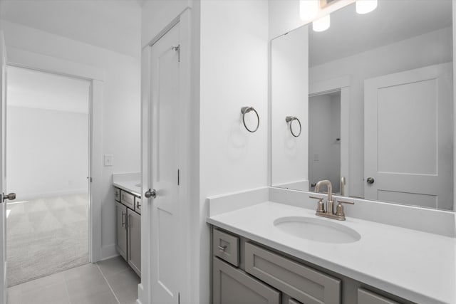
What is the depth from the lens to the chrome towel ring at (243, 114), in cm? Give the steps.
Opposite edges: (248, 106), (252, 133)
True size across the view: about 17.3 cm
Size in the image = sqrt((252 - 248)^2 + (133 - 106)^2) = 27 px
Focal length: about 220 px
Depth = focal length * true size / size in the image = 220 * 17.3 / 27 = 141.0 cm
